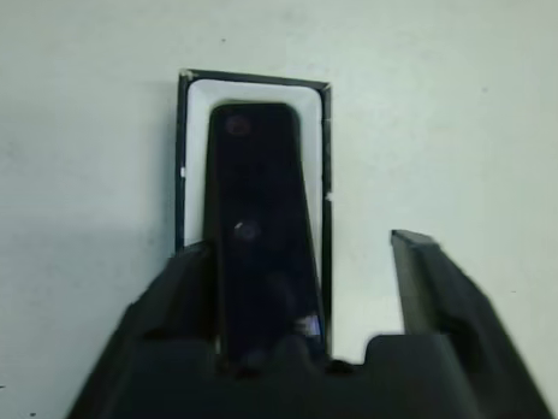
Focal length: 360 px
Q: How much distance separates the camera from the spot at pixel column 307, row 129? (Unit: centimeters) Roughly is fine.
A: The camera is 12 centimeters from the spot at pixel column 307, row 129.
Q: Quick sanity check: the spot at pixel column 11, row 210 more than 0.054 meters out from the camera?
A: yes
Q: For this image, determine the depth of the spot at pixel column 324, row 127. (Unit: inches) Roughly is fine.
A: The spot at pixel column 324, row 127 sits about 5 inches away.
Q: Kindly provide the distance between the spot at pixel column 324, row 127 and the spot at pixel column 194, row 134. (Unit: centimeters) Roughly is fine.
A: I get 4 centimeters.
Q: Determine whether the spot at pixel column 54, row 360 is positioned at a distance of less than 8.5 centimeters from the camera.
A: no
